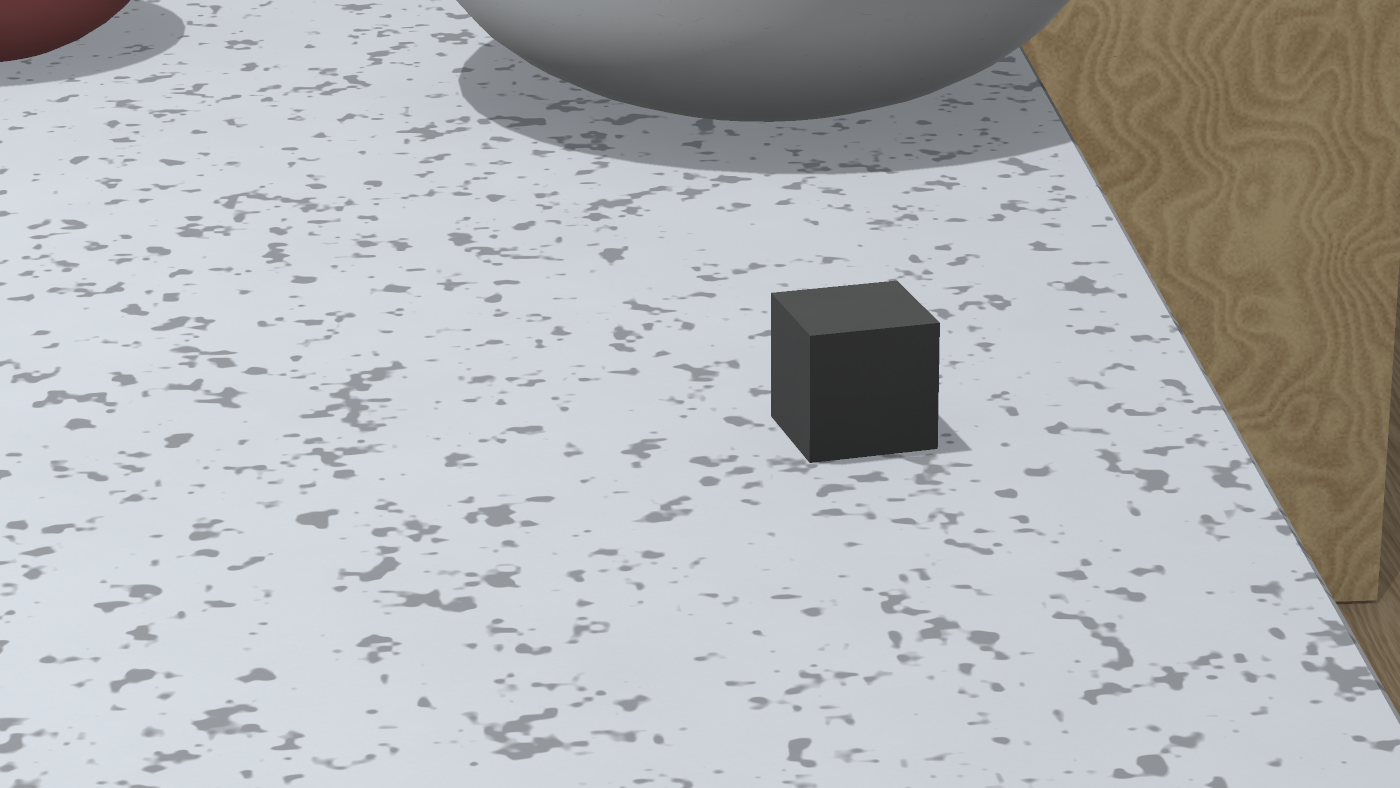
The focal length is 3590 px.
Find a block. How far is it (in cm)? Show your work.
Location: (854, 371)
Edges: (855, 285), (855, 457)
Span in pixels = 457 − 285 = 172 px
Real span ≈ 3.8 cm
Depth = focal length × real span / span in pixels = 3590 × 3.8 / 172 = 79.3 cm
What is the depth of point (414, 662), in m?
0.648
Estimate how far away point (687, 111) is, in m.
0.953
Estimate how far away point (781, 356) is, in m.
0.750
